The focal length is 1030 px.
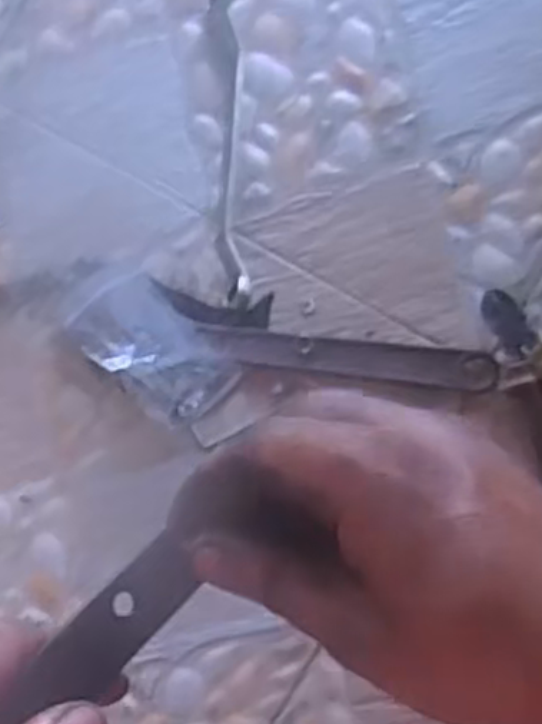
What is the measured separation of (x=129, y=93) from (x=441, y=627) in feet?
1.810

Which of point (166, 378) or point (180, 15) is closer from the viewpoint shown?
point (166, 378)

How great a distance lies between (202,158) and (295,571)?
1.559ft

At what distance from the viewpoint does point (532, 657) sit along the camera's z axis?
0.263m

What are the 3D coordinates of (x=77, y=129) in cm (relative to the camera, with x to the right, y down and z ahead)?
(-13.4, -15.9, 73.1)

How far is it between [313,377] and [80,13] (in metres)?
0.306

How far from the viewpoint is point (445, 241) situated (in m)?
0.714

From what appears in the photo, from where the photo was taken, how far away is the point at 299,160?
72.3 centimetres

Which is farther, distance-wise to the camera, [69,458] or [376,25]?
[376,25]

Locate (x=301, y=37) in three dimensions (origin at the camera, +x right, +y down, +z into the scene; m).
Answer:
(0.018, -0.216, 0.740)

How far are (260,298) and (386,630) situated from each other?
43.0 centimetres

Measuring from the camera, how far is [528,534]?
27.5 cm

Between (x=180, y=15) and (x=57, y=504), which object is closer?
(x=57, y=504)

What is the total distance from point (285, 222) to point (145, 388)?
148mm

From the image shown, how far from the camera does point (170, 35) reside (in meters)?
0.744

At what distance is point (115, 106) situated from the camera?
2.412 ft

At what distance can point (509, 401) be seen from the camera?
2.219 feet

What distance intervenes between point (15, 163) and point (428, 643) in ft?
1.785

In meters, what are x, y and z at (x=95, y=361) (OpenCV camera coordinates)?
(-0.115, 0.000, 0.671)

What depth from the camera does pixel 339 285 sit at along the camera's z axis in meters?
0.709

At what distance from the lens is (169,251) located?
707 millimetres
